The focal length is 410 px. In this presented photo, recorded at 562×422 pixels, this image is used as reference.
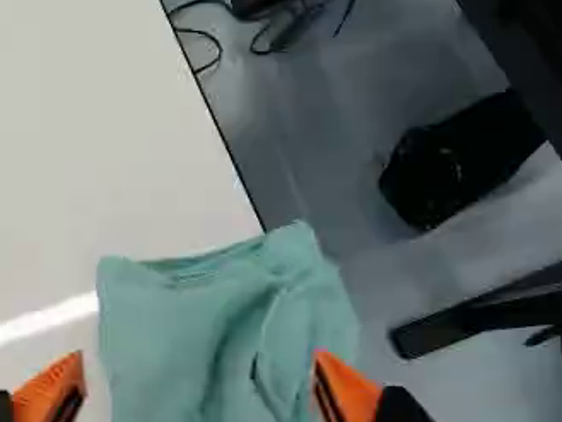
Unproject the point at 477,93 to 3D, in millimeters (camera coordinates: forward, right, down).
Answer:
(1416, 555, -327)

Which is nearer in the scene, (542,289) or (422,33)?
(542,289)

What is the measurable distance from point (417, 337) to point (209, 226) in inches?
35.93

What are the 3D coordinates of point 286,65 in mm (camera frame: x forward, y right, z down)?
(1363, 3, -428)

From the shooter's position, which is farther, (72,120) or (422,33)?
(422,33)

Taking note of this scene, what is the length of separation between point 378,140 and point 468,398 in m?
0.742

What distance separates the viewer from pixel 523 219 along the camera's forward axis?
130.1cm

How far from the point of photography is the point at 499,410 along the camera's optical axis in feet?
3.590

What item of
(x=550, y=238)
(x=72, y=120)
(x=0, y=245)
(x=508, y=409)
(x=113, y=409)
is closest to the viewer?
(x=113, y=409)

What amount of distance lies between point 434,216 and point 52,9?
3.256 ft

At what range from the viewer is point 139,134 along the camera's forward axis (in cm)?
36.4

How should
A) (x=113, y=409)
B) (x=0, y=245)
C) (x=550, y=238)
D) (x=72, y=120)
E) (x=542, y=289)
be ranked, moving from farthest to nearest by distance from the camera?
1. (x=550, y=238)
2. (x=542, y=289)
3. (x=72, y=120)
4. (x=0, y=245)
5. (x=113, y=409)

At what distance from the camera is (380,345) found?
1.104 meters

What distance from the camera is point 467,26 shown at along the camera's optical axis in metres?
1.489

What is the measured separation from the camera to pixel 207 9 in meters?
1.394

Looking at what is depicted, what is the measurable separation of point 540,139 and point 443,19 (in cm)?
55.2

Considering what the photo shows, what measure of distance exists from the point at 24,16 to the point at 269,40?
1.069 meters

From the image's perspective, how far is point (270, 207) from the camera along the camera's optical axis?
46.81 inches

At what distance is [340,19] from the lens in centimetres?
144.8

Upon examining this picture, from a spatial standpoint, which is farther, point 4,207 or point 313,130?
point 313,130

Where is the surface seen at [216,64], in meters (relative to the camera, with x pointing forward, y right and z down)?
(1.328, -0.206, -0.439)

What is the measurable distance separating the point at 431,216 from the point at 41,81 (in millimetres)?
997

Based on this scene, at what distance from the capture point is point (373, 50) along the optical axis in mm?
1424
